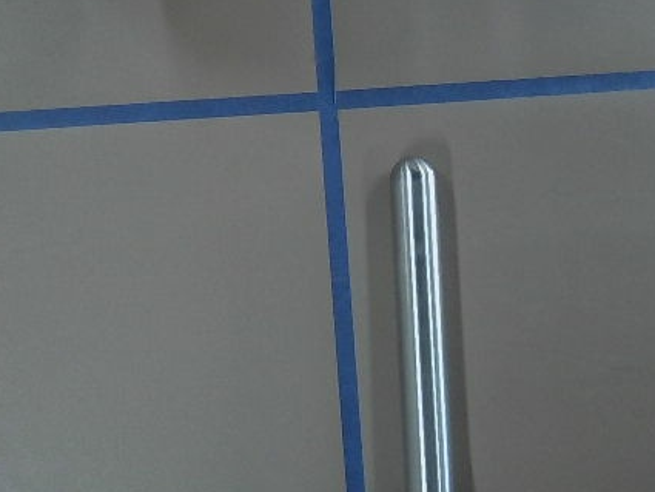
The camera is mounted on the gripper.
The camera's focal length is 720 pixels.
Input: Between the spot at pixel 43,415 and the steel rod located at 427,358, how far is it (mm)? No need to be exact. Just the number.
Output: 200
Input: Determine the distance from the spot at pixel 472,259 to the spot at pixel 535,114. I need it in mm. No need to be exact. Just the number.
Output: 84
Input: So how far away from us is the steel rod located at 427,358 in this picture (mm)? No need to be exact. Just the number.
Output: 373
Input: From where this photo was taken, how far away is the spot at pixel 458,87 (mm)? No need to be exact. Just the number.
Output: 374
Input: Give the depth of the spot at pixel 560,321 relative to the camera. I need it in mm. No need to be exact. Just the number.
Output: 385
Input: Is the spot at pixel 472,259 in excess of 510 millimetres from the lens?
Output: no
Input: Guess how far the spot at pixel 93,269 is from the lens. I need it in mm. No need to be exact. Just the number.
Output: 371
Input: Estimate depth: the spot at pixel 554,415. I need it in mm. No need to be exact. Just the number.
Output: 389
